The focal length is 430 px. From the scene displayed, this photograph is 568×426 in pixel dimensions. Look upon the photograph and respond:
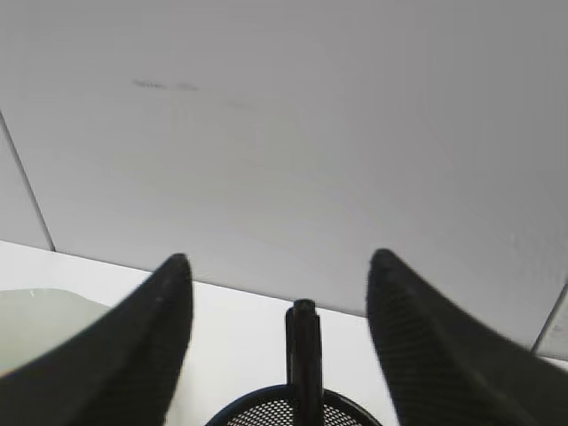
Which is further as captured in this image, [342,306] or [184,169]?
[342,306]

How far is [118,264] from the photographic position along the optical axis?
16.53 inches

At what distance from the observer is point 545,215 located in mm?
286

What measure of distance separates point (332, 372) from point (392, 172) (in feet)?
0.52

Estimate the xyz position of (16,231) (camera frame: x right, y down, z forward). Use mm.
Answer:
(-262, 34, 427)

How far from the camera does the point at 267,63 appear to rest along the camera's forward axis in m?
0.27

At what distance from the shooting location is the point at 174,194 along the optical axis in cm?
35.1

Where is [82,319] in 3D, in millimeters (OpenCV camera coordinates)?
(-150, 92, 325)

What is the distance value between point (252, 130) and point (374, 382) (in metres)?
0.20

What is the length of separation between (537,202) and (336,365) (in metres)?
0.18

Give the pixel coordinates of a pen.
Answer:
(303, 355)

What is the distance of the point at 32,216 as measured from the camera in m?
0.41

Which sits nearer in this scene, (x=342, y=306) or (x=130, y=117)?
(x=130, y=117)

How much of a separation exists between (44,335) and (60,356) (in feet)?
0.92

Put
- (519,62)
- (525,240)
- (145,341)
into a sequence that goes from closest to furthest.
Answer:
(145,341), (519,62), (525,240)

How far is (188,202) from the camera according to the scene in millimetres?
353

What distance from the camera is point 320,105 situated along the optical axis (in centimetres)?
27.4

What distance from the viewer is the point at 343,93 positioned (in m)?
0.27
